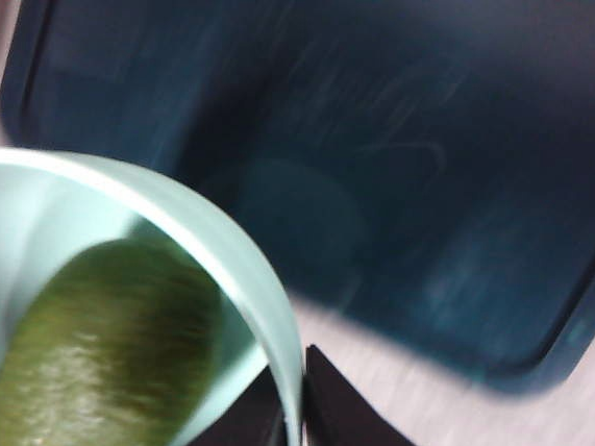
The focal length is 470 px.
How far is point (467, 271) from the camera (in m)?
0.19
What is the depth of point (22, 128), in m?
0.22
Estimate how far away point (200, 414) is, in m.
0.15
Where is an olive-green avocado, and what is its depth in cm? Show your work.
Pixel: (102, 360)
Edges: (27, 311), (179, 428)
Size in the image = √((179 - 27)² + (428 - 311)²) = 192 px
True size ≈ 5.4 cm
Distance from the camera = focal length × true size / size in the image = 470 × 5.4 / 192 = 13.2 cm
